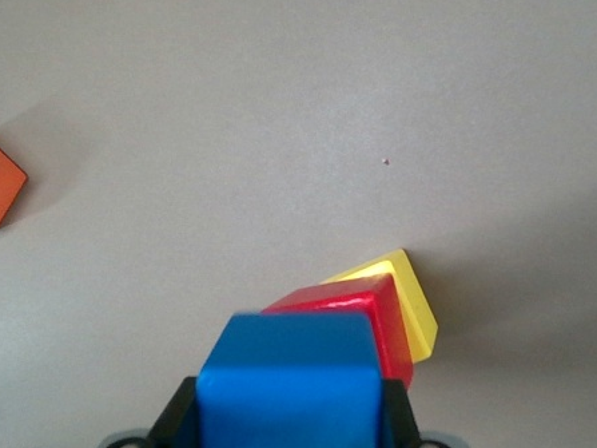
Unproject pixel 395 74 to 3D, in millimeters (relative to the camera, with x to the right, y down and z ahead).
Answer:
(54, -83, 281)

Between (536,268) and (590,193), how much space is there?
1.85 inches

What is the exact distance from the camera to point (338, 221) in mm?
298

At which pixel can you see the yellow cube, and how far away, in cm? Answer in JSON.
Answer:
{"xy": [405, 297], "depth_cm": 24.2}

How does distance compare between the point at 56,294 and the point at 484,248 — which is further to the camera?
the point at 56,294

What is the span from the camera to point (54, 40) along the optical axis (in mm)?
353

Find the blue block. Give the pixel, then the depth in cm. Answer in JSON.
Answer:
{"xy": [287, 431], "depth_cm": 13.6}

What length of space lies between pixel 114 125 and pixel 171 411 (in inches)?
9.86

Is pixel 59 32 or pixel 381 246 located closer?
pixel 381 246

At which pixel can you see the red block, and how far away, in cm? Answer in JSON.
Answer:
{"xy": [391, 329], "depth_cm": 20.7}

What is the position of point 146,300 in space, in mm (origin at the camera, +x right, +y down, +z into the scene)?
(-99, 50, 344)

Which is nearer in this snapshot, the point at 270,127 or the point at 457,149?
the point at 457,149

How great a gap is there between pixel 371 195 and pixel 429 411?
126 mm

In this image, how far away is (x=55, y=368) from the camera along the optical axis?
1.223ft

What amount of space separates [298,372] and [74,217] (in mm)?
273

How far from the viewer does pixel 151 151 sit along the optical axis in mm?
335

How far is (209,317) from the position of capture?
1.082ft

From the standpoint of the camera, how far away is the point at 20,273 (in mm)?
376

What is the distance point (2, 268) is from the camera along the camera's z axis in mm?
381

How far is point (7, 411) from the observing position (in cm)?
39.0
